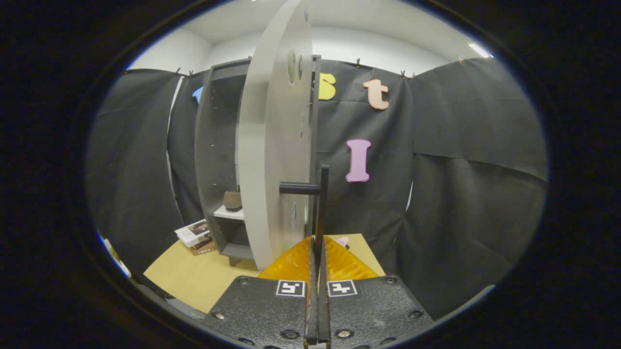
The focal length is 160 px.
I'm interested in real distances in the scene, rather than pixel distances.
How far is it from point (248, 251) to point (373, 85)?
1.347 metres

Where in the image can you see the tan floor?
(194,276)

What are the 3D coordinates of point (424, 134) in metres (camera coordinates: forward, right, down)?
(0.830, 0.745, -0.328)

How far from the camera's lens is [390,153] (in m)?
0.977

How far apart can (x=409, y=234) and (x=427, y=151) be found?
2.295ft

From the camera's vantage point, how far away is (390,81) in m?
0.861

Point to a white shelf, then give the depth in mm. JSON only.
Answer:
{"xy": [228, 213], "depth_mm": 489}

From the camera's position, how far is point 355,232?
43.60 inches

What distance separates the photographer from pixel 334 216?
107.2 cm

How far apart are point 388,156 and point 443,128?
1.508 feet

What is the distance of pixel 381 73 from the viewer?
2.779ft

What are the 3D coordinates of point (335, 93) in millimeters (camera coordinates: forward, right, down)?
(898, 139, -638)

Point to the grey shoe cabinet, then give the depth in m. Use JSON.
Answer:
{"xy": [213, 145], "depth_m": 0.480}

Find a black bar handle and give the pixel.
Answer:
(322,203)

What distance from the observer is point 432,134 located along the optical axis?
30.04 inches

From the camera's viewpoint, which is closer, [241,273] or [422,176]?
[241,273]

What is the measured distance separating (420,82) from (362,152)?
833 millimetres

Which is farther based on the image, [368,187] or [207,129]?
[368,187]

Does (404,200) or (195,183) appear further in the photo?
(404,200)

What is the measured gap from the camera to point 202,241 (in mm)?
568

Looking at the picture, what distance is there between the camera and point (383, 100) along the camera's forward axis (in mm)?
900
